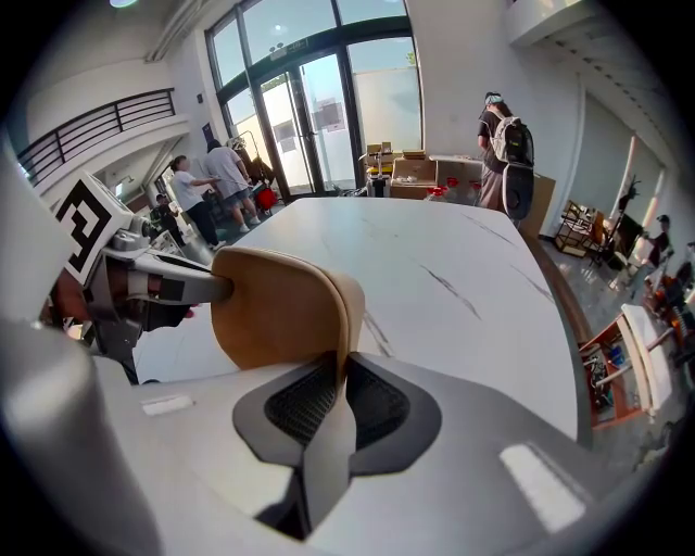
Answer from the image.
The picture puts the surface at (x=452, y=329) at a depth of 16cm.
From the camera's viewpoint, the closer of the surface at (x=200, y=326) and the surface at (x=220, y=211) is the surface at (x=200, y=326).
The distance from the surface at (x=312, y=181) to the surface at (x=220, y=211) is 230cm.
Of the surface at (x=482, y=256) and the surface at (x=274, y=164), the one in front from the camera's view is the surface at (x=482, y=256).
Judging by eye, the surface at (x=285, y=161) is 253cm from the camera.
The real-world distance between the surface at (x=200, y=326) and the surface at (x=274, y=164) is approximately 329cm.
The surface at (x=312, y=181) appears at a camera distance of 264cm.
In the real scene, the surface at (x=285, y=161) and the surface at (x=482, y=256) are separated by 331cm, point to point.
